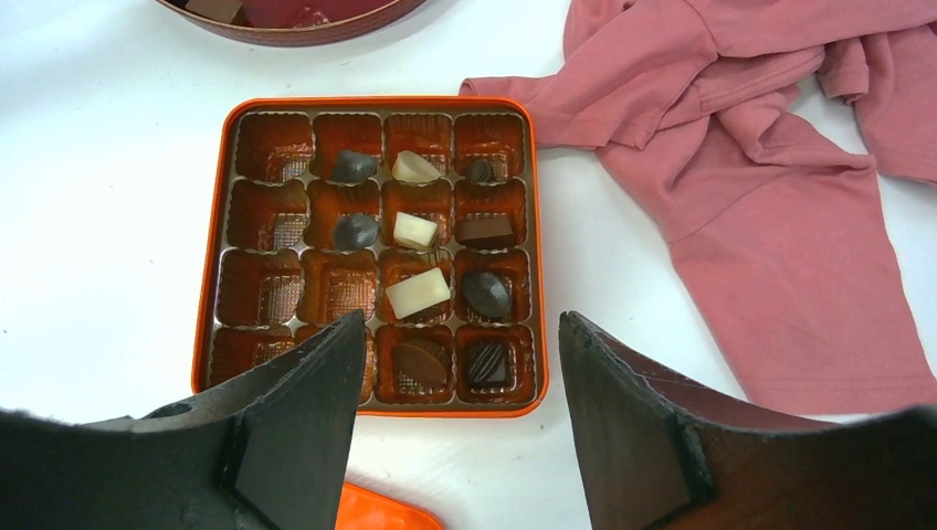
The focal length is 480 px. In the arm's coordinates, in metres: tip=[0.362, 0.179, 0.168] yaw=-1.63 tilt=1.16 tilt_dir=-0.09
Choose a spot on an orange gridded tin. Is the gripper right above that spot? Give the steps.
Orange gridded tin: pixel (284, 284)
Where the gripper would land: (452, 355)
Error right in the image ≈ -0.104 m
Error up in the image ≈ 0.045 m
Image right, in the arm's axes = (cos(yaw), sin(yaw)) = (cos(-1.63), sin(-1.63)) = (-0.059, -0.998)
Image up, in the arm's axes = (-sin(yaw), cos(yaw)) = (0.998, -0.059)
Move = error right × image right + error up × image up = -0.104 × (-0.059, -0.998) + 0.045 × (0.998, -0.059) = (0.051, 0.101) m
Target = tip + move = (0.362, 0.179) + (0.051, 0.101) = (0.413, 0.280) m
Distance to move = √(0.051² + 0.101²) = 0.113 m
Lined up (within 0.02 m)? 0.113 ≥ 0.02, so no
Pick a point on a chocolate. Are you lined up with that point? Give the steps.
Chocolate: pixel (486, 295)
Where the gripper would land: (452, 355)
Error right in the image ≈ 0.021 m
Error up in the image ≈ 0.036 m
Image right, in the arm's axes = (cos(yaw), sin(yaw)) = (cos(-1.63), sin(-1.63)) = (-0.059, -0.998)
Image up, in the arm's axes = (-sin(yaw), cos(yaw)) = (0.998, -0.059)
Move = error right × image right + error up × image up = 0.021 × (-0.059, -0.998) + 0.036 × (0.998, -0.059) = (0.035, -0.023) m
Target = tip + move = (0.362, 0.179) + (0.035, -0.023) = (0.397, 0.156) m
Distance to move = √(0.035² + (-0.023)²) = 0.042 m
Lined up (within 0.02 m)? 0.042 ≥ 0.02, so no
